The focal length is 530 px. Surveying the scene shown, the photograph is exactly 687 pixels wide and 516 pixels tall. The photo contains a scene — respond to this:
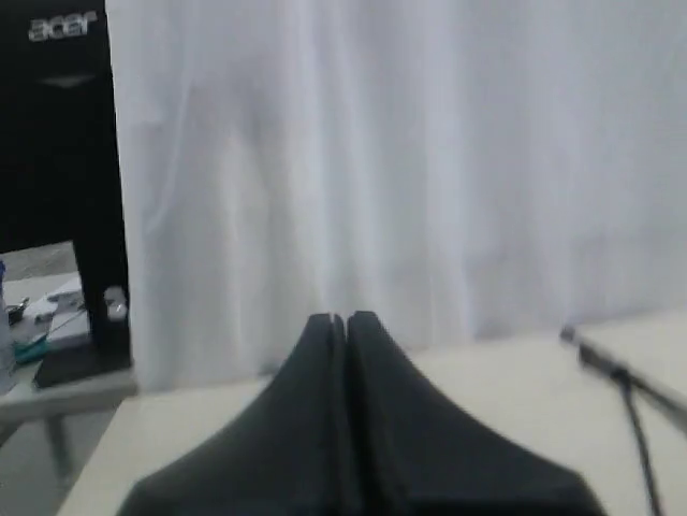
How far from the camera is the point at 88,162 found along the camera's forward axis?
77.8cm

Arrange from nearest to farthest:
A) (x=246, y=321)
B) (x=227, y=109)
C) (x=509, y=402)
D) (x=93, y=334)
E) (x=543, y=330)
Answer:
(x=509, y=402)
(x=227, y=109)
(x=246, y=321)
(x=543, y=330)
(x=93, y=334)

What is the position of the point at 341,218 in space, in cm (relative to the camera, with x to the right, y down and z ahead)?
(0.0, -2.0, 68.2)

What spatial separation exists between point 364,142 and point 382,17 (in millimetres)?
147

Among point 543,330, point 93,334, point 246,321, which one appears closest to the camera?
point 246,321

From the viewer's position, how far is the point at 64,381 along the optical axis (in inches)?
30.81

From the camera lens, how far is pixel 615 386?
59.9cm

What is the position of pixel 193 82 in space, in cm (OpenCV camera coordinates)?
(-17.4, -17.8, 62.4)

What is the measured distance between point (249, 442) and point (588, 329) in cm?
77.0

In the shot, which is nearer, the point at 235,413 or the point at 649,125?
the point at 235,413

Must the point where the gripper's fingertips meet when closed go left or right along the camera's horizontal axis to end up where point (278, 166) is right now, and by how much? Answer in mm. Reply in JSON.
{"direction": "left", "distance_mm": 79}

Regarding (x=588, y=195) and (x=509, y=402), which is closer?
(x=509, y=402)

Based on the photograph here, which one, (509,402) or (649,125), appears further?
(649,125)

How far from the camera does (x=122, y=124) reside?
0.630 m

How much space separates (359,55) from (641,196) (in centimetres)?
43.0

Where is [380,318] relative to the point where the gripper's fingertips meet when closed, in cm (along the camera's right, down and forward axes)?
(5.1, 8.3, 59.6)

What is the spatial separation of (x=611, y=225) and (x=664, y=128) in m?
0.143

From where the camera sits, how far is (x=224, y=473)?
0.058 meters

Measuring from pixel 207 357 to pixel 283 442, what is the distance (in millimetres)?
660

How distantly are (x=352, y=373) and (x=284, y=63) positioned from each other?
579 millimetres

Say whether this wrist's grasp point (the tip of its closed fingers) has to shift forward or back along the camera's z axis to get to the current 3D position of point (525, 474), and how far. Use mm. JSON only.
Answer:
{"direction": "back", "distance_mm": 64}

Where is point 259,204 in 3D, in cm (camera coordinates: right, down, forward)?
(-10.2, -3.6, 65.3)

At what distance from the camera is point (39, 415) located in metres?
0.744

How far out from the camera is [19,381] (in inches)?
31.62

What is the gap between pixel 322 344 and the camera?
9.7cm

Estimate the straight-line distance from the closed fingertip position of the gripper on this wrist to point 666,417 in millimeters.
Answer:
547

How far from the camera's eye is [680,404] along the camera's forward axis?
55.2 centimetres
